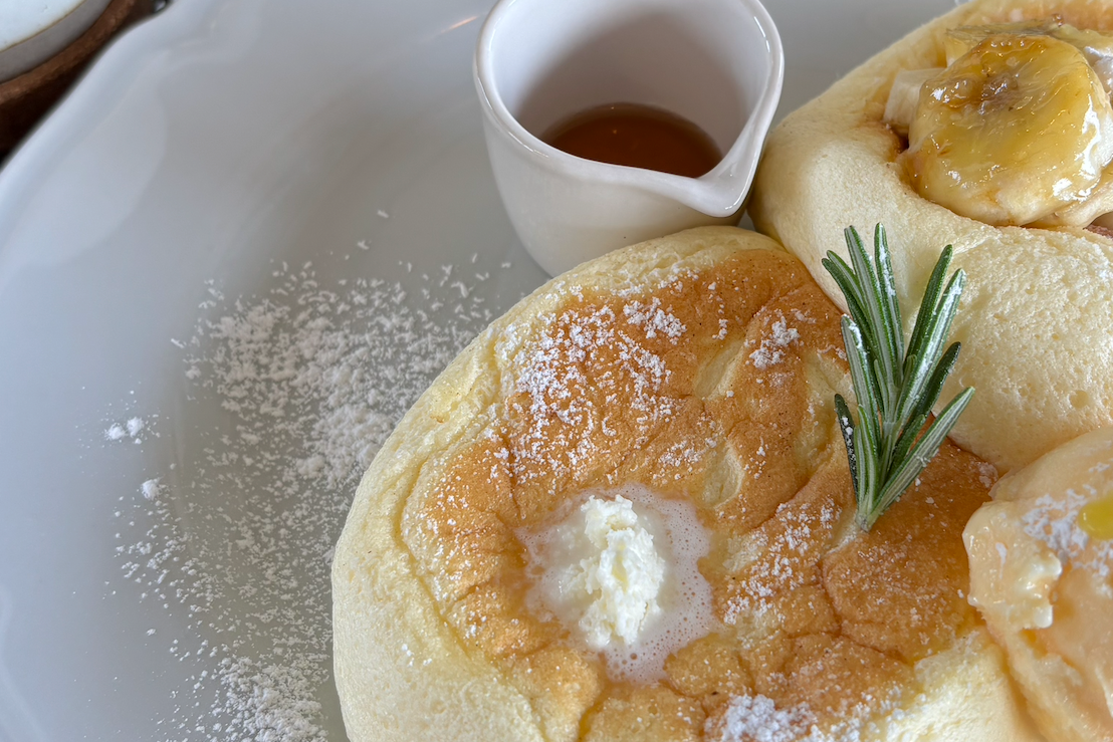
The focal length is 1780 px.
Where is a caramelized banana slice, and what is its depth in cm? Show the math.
Location: (1012, 131)
Endpoints: (904, 169), (1107, 94)
Size in the image = sqrt((1107 - 904)^2 + (169 - 94)^2) = 216 px
True size ≈ 3.5 cm
Depth = focal length * true size / size in the image = 1780 * 3.5 / 216 = 28.8 cm
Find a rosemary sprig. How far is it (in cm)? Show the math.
Location: (892, 374)
Endpoints: (872, 527), (880, 224)
Size in the image = sqrt((880 - 872)^2 + (527 - 224)^2) = 303 px
True size ≈ 4.6 cm
Depth = focal length * true size / size in the image = 1780 * 4.6 / 303 = 27.0 cm
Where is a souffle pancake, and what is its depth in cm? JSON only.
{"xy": [678, 622], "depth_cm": 27.0}
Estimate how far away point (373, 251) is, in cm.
35.0
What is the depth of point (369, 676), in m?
0.275
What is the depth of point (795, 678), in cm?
26.2
